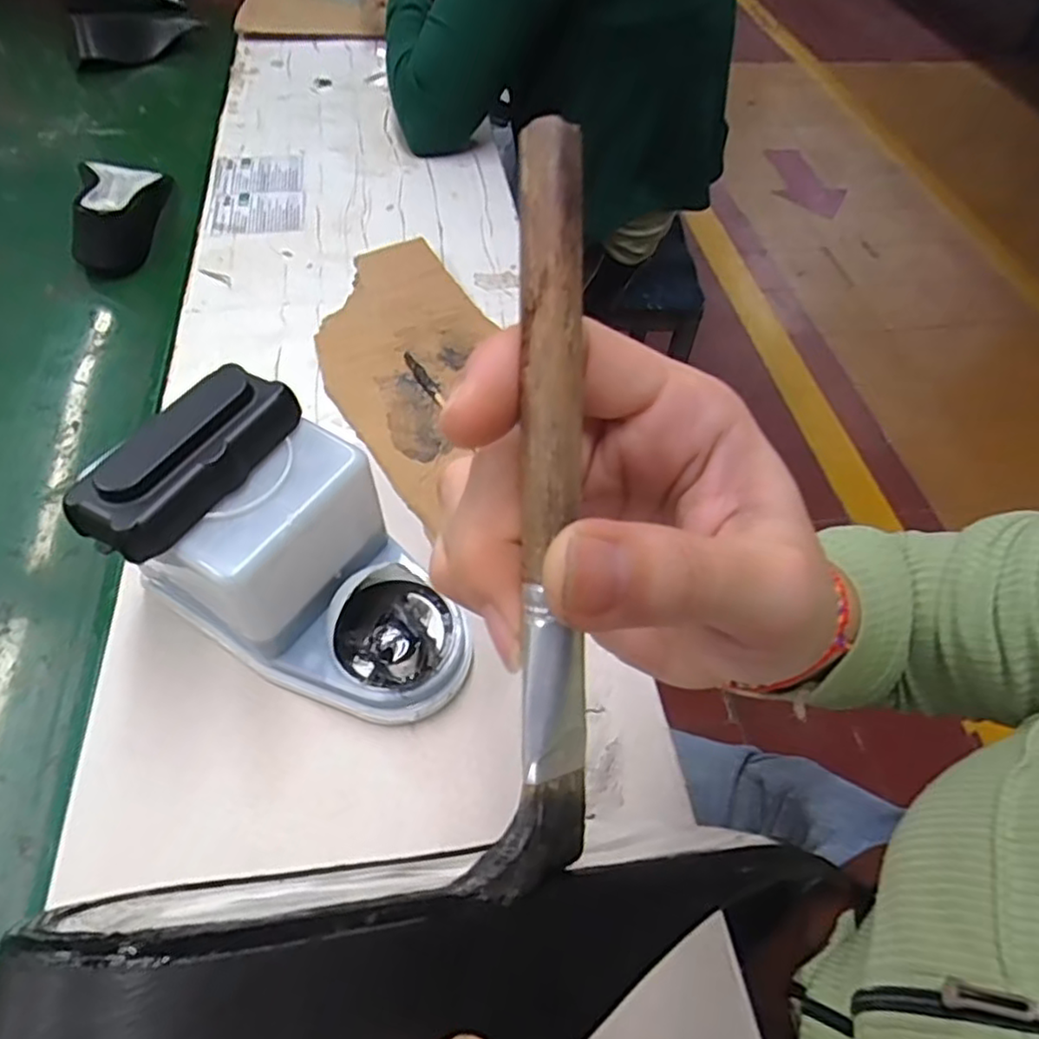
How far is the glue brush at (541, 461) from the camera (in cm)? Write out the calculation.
Opposite edges: (576, 127), (511, 900)
True size across the view ≈ 14.3 cm
Size in the image = sqrt((576 - 511)^2 + (900 - 127)^2) = 776 px
Focal length ≈ 670 px
Distance from the camera = focal length * true size / size in the image = 670 * 14.3 / 776 = 12.3 cm
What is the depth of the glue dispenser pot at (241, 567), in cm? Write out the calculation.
Opposite edges: (139, 426), (465, 684)
True size across the view ≈ 20.9 cm
Size in the image = sqrt((465 - 139)^2 + (684 - 426)^2) = 416 px
Distance from the camera = focal length * true size / size in the image = 670 * 20.9 / 416 = 33.7 cm
